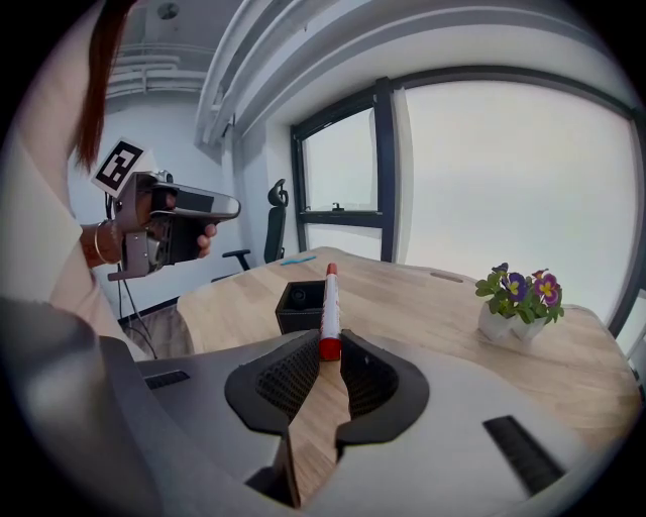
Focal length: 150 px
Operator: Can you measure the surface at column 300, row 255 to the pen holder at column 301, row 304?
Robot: 23.9 inches
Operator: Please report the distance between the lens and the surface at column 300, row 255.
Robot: 31.0 inches
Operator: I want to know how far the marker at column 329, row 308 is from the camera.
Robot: 4.8 inches
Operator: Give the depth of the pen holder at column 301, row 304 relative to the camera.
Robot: 7.7 inches
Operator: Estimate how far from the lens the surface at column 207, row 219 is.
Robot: 6.0 inches
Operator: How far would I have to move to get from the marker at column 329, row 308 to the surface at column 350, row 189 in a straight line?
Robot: 43.3 inches
